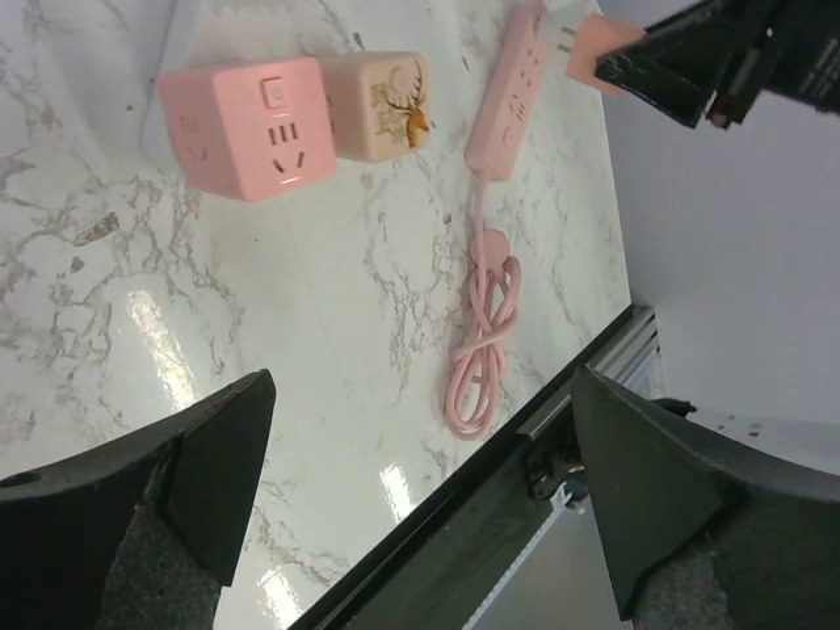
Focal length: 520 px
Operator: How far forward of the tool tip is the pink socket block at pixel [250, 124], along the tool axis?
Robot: Approximately 13.8 cm
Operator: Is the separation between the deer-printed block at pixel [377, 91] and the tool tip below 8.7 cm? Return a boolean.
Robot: False
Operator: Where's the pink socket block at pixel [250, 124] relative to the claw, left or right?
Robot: Left
